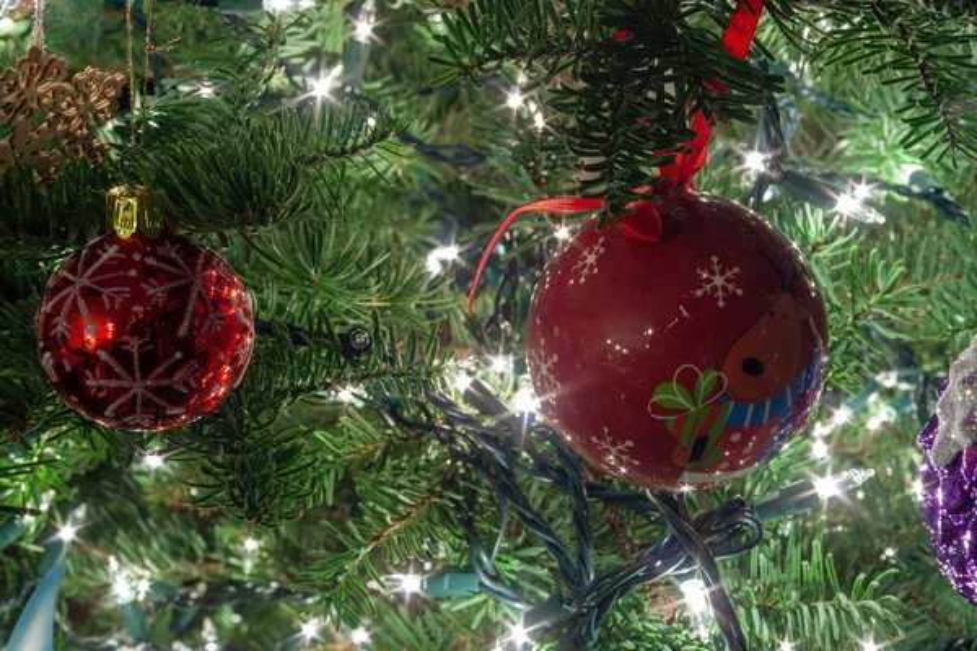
farther target (the red christmas bauble at [678, 344], the surface at [826, 231]):
surface at [826, 231]
farther target (the surface at [173, 370], the surface at [315, 233]):
surface at [315, 233]
depth at the surface at [961, 425] (cm):
45.5
3D dist the surface at [826, 231] to the red christmas bauble at [678, 344] (cm):
17.3
Euclidean the surface at [173, 370]–the surface at [315, 233] (cm):
10.0
